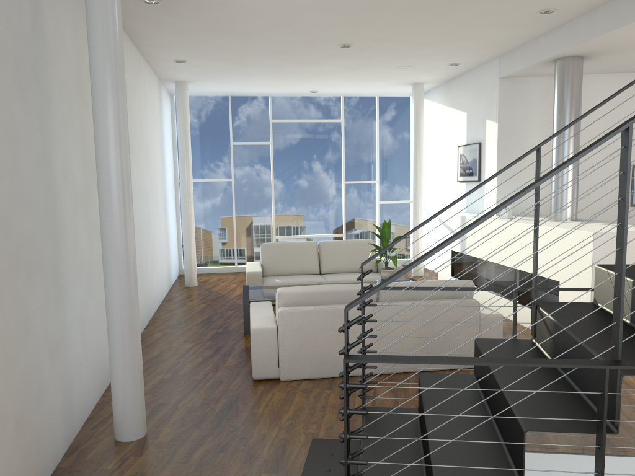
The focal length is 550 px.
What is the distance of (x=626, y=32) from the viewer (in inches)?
151

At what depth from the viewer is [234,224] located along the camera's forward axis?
7.62 meters

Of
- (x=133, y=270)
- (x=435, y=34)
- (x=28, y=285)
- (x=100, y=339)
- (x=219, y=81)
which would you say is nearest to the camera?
(x=28, y=285)

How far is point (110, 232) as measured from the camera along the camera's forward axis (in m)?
2.48

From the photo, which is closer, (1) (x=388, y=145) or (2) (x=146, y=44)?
(2) (x=146, y=44)

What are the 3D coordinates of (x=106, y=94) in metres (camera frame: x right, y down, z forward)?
(-0.92, -0.69, 2.40)

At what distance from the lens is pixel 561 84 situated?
4588 millimetres

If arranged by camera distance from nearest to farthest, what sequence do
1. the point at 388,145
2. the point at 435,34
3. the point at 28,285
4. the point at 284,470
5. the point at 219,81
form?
the point at 28,285, the point at 284,470, the point at 435,34, the point at 219,81, the point at 388,145

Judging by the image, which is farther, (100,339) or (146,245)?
(146,245)

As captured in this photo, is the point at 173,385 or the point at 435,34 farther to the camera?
the point at 435,34

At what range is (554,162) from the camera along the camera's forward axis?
4.70 m

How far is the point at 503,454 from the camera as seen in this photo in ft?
5.69

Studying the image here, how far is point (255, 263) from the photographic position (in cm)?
600

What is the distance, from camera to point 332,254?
6.05 m

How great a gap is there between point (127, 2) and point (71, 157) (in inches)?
56.9

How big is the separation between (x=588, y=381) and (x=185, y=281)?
5.48m

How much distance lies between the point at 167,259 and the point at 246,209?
1.66 m

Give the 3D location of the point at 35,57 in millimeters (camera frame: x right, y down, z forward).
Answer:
(-1184, -817, 2310)

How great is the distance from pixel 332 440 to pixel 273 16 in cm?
297

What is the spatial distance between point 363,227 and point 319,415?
527 centimetres

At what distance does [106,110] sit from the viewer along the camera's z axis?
7.91ft

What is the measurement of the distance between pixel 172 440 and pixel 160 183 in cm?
392

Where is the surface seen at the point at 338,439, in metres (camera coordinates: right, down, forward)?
(0.10, 0.88, 2.58)
